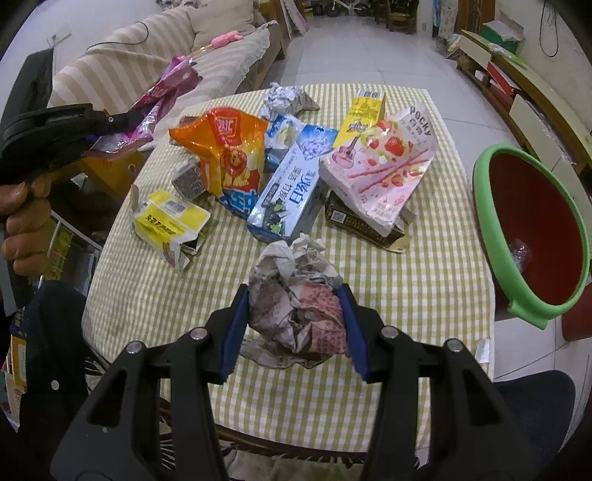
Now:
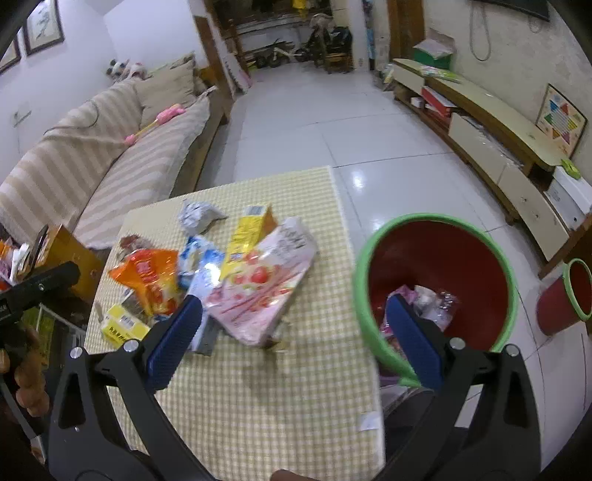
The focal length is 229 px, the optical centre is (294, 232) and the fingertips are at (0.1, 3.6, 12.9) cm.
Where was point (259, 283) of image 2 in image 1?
[394, 154]
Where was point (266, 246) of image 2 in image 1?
[399, 119]
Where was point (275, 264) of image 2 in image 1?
[408, 140]
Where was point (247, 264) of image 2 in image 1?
[381, 130]
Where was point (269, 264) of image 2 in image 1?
[404, 138]
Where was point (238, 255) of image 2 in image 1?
[360, 126]
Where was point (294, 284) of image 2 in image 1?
[424, 170]
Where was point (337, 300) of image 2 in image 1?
[455, 205]
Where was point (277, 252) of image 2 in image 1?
[410, 129]
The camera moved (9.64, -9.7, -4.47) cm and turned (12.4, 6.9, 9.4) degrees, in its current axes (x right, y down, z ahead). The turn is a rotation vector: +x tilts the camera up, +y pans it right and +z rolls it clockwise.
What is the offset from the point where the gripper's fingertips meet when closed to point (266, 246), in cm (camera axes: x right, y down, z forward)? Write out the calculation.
Same point in image 1: (399, 119)
Lens distortion: too large to triangulate
Estimated depth: about 26.6 cm
Right of the camera = (x - centre x) * depth / focal length = (266 - 294) * 26.6 / 229 = -3.3 cm
Down from the camera = (y - centre y) * depth / focal length = (246 - 232) * 26.6 / 229 = 1.6 cm
From the fingertips = (right, down, depth) - fingertips = (-3.3, 1.6, 26.6) - (0.1, 3.6, 12.9) = (-3.4, -2.0, 13.7) cm
Between the fingers? no
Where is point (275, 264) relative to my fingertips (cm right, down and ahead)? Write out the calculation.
Same point in image 1: (408, 140)
Lens distortion: too large to triangulate
Estimated depth: about 26.2 cm
Right of the camera = (x - centre x) * depth / focal length = (275 - 294) * 26.2 / 229 = -2.2 cm
Down from the camera = (y - centre y) * depth / focal length = (264 - 232) * 26.2 / 229 = 3.7 cm
From the fingertips = (right, down, depth) - fingertips = (-2.2, 3.7, 26.2) - (0.1, 3.6, 12.9) = (-2.3, 0.1, 13.3) cm
Between the fingers? no
